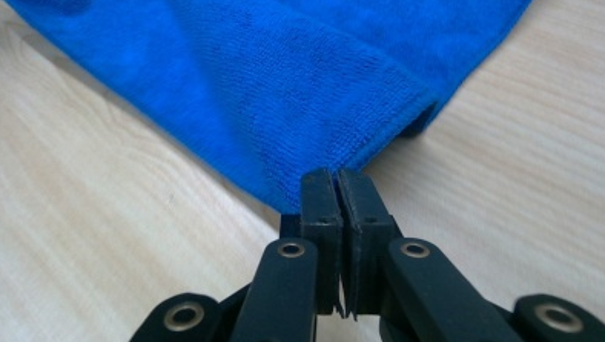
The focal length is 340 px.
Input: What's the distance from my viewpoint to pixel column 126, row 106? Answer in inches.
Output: 7.5
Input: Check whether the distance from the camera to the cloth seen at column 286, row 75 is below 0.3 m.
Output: yes
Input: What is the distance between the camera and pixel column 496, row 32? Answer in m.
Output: 0.182
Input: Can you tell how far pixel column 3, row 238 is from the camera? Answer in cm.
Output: 15.8
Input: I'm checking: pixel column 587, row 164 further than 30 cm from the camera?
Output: no
